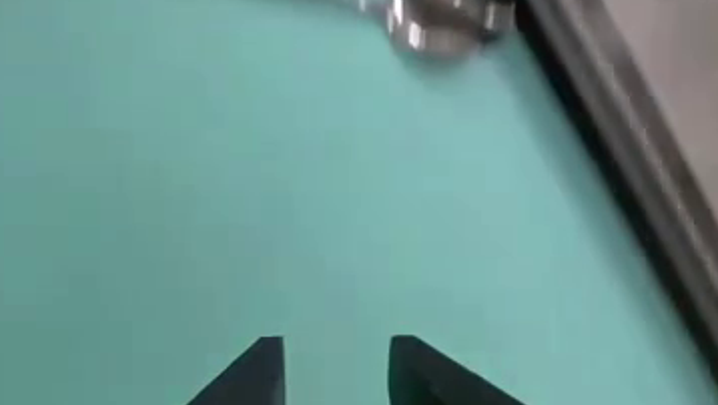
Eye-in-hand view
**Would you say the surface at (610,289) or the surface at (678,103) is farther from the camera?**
The surface at (678,103).

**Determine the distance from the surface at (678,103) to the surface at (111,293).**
About 168.0 cm.

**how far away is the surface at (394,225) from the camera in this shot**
About 28.2 cm.

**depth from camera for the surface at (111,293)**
About 22.6 cm.

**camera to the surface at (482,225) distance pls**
About 30.1 cm.

